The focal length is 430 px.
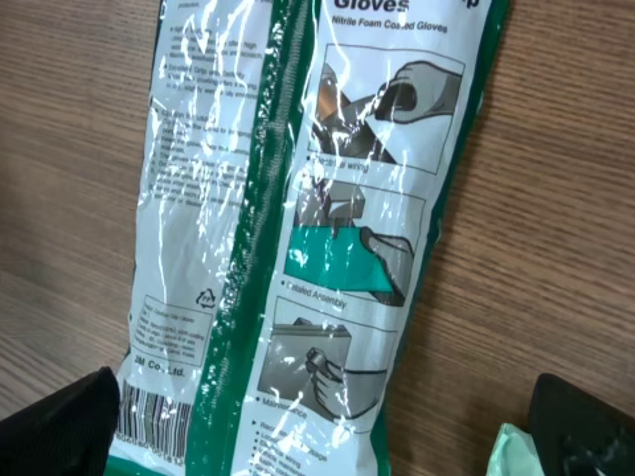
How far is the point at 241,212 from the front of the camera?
0.172 metres

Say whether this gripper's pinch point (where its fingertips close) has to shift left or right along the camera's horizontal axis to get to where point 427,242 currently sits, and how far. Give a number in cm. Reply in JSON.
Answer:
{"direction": "right", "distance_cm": 3.8}

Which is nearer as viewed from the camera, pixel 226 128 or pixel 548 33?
pixel 548 33

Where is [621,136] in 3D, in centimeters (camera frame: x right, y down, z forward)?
(10.2, -3.4, 14.1)

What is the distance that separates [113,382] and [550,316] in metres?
0.142

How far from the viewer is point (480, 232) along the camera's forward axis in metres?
0.158

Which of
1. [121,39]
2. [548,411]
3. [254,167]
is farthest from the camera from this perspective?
[121,39]

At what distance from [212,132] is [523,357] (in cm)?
14.8

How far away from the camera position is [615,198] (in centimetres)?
14.3

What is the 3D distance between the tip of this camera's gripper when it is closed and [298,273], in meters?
0.071

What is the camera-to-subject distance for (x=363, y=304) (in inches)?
5.97

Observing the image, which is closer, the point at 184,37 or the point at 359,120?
the point at 359,120

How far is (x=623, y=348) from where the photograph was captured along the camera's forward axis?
0.146 metres

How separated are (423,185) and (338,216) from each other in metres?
0.032

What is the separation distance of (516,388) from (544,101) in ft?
0.343

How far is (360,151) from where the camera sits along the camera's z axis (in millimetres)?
152

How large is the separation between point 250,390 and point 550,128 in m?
0.149

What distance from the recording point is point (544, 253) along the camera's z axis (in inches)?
5.97

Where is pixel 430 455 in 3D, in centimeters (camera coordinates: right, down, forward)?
(4.5, 8.7, 17.1)

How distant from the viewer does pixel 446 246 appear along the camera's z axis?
162mm

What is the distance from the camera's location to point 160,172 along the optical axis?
0.602 feet

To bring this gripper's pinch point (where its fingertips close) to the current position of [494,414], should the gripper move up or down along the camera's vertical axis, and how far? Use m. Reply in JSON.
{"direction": "down", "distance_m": 0.033}

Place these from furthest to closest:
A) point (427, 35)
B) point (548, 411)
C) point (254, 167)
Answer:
1. point (254, 167)
2. point (427, 35)
3. point (548, 411)

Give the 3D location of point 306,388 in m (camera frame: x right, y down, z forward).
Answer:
(-0.004, 0.056, 0.161)

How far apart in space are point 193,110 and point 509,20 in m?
0.124

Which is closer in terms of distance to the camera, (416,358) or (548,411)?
(548,411)

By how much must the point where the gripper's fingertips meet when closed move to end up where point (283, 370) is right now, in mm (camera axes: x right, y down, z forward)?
(-14, 17, 71)
